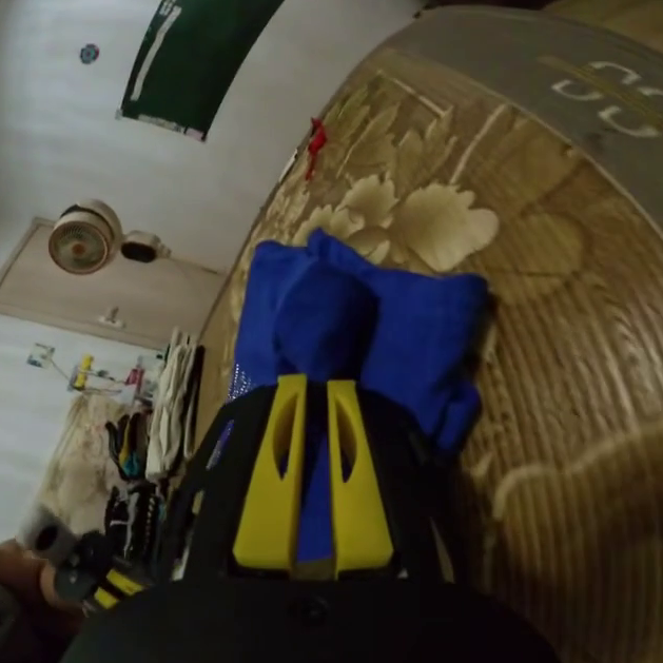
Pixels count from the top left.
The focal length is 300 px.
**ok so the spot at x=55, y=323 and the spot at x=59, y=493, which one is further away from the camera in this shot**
the spot at x=55, y=323

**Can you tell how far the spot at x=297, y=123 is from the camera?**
1.91 m

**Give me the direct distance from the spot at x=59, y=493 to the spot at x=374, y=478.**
2.47 m

